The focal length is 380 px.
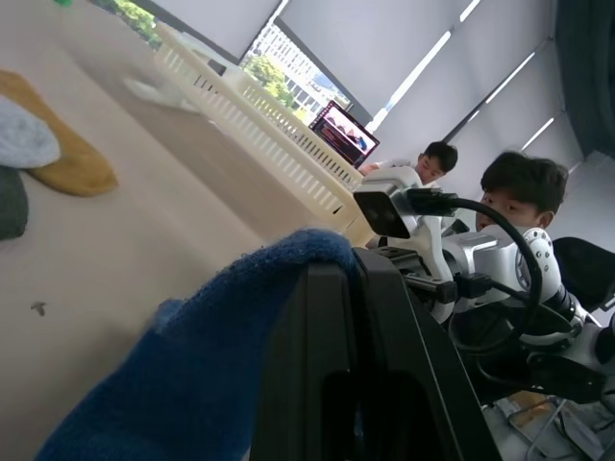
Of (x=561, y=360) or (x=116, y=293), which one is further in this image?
(x=561, y=360)

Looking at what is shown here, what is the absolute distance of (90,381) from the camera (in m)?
0.163

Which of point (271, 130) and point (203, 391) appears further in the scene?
point (271, 130)

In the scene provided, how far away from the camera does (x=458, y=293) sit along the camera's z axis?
0.269 m

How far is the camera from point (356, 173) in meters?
0.595

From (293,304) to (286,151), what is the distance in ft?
1.132

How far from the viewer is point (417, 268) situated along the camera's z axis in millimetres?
256

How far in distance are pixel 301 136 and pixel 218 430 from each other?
525mm

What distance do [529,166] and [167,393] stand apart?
973mm

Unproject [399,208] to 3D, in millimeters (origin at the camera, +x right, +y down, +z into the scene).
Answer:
(57, -15, 240)

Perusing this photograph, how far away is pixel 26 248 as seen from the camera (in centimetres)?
19.5

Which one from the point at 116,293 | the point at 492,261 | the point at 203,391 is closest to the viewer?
the point at 203,391

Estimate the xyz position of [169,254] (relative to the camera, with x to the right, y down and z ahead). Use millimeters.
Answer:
(-100, 15, 273)

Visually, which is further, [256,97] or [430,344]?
[256,97]

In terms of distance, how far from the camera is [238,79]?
582 millimetres

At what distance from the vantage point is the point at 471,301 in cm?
28.0

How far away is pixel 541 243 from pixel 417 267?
0.429 ft

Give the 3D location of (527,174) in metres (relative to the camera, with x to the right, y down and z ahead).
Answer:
(0.513, -0.138, 0.888)

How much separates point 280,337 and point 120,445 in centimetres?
11.3

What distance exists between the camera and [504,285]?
11.20 inches

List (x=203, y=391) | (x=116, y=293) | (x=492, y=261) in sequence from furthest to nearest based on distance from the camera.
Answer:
1. (x=492, y=261)
2. (x=116, y=293)
3. (x=203, y=391)

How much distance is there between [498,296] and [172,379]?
0.851 ft

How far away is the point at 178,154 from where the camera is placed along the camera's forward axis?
0.437 metres
